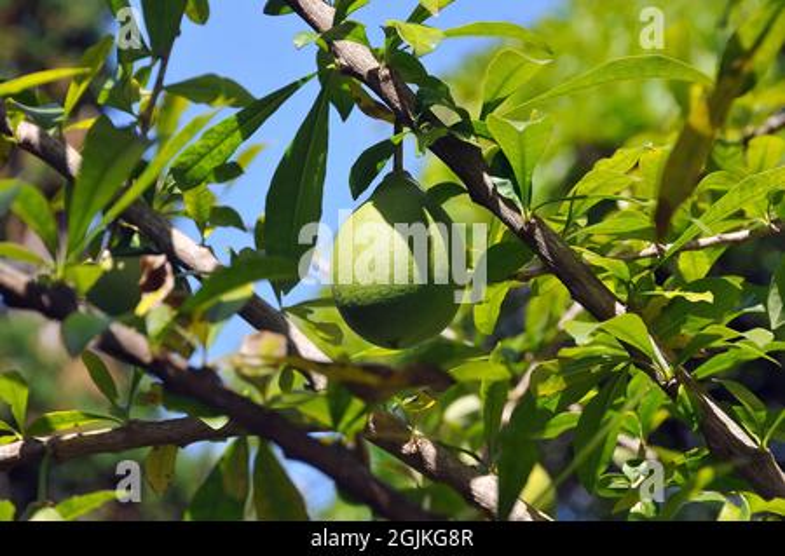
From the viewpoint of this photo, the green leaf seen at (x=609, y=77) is 108.0 cm away.
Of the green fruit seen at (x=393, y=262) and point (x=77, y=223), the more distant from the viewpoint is the green fruit seen at (x=393, y=262).
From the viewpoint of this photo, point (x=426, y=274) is 111.7 cm away.
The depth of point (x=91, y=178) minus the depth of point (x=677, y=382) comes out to -18.1 cm.
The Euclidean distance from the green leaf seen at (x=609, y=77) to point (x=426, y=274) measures 16.2 cm.
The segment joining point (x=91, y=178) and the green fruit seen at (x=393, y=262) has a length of 22.5 cm.
